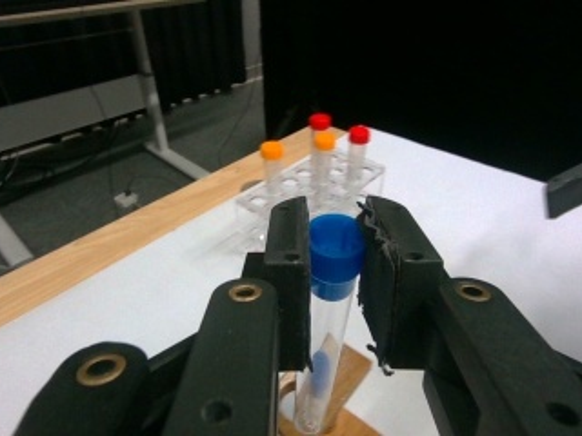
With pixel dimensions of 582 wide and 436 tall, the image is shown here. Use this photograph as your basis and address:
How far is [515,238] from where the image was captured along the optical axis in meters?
0.45

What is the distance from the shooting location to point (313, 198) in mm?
396

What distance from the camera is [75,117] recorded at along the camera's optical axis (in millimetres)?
1630

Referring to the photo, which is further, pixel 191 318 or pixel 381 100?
pixel 381 100

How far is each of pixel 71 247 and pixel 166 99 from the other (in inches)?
83.21

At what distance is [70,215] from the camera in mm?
1562

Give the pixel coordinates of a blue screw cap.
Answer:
[335,247]

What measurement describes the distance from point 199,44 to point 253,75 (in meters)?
0.55

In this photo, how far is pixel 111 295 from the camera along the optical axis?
1.267 ft

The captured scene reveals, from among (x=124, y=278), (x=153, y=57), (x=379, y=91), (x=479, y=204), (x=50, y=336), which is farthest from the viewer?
(x=153, y=57)

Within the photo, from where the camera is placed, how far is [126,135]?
2.15 m

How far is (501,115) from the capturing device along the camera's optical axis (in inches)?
37.44

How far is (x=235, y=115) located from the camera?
7.830 ft

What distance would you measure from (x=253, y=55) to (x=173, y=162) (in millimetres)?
1323

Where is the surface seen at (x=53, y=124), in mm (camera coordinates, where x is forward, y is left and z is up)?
(1585, 947, 374)

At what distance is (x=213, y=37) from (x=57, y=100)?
3.918 feet

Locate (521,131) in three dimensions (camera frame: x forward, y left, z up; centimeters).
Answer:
(92.5, -54.8, 20.6)

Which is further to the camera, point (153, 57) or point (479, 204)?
point (153, 57)
